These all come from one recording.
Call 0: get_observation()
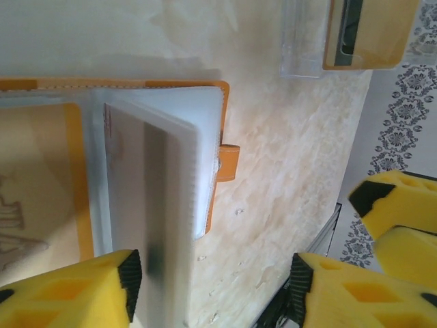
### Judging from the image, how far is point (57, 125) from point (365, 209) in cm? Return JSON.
{"answer_cm": 14.9}

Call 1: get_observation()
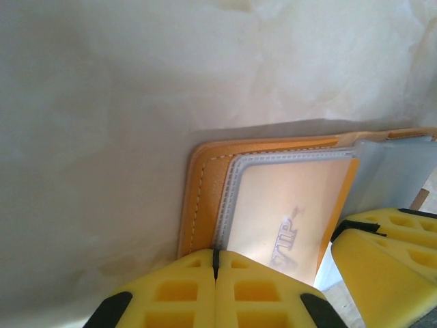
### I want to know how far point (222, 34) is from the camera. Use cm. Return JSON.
{"answer_cm": 6.3}

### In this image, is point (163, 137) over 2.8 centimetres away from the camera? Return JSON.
{"answer": true}

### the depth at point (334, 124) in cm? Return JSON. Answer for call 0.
{"answer_cm": 40.4}

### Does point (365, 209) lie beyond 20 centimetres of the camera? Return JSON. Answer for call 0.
{"answer": false}

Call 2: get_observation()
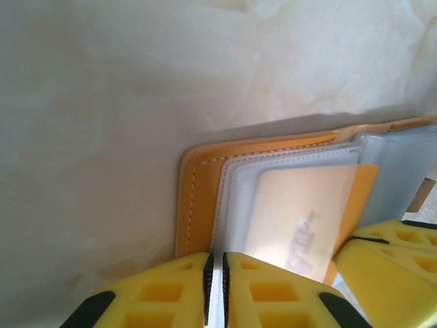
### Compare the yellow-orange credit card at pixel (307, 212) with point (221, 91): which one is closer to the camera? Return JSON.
{"answer": "point (221, 91)"}

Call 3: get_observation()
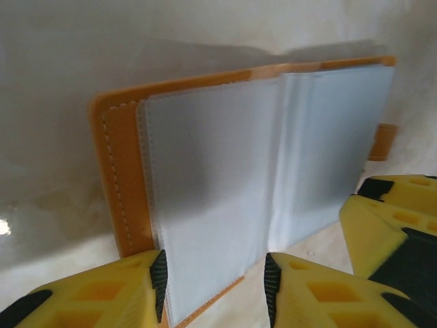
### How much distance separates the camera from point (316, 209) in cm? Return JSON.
{"answer_cm": 14.9}

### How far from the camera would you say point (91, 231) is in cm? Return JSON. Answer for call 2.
{"answer_cm": 6.7}

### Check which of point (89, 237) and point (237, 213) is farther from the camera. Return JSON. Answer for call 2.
{"answer": "point (237, 213)"}

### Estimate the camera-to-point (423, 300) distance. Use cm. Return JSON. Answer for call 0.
{"answer_cm": 6.1}

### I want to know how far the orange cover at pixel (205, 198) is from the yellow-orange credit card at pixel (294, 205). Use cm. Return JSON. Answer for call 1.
{"answer_cm": 3.9}

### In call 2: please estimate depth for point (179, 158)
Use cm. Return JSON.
{"answer_cm": 7.1}

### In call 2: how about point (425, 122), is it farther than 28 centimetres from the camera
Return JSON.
{"answer": false}

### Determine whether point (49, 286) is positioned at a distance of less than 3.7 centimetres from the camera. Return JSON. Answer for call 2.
{"answer": false}

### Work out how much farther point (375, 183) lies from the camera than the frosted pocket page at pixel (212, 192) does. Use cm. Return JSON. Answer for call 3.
{"answer_cm": 6.1}

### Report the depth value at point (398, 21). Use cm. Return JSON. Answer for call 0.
{"answer_cm": 18.7}

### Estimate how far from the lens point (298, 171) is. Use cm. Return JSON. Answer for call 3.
{"answer_cm": 12.9}

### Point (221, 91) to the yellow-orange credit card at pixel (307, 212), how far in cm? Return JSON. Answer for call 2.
{"answer_cm": 6.4}

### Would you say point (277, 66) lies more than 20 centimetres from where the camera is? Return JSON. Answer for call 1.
{"answer": false}

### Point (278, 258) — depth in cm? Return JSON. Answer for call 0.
{"answer_cm": 37.8}

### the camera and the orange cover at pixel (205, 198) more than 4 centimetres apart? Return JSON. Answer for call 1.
{"answer": true}

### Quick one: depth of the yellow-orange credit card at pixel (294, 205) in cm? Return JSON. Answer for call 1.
{"answer_cm": 10.0}

